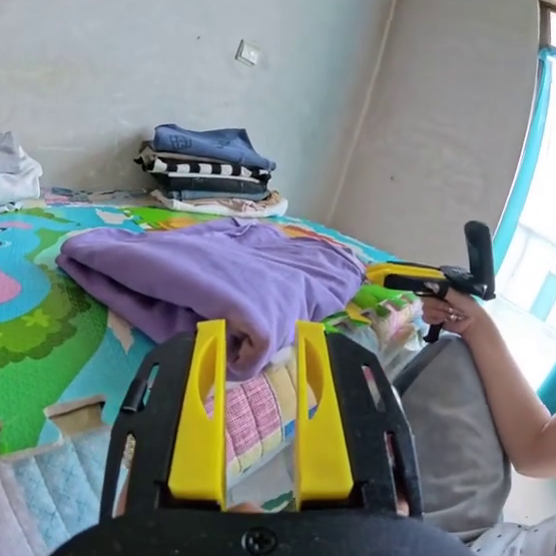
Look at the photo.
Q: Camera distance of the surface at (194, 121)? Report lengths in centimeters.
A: 120.2 centimeters
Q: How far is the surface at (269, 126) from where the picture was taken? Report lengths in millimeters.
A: 1522 millimeters
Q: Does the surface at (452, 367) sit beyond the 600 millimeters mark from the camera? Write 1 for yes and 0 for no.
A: 0
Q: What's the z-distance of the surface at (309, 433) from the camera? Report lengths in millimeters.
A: 69 millimeters
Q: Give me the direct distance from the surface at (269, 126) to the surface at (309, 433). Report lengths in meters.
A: 1.721 meters
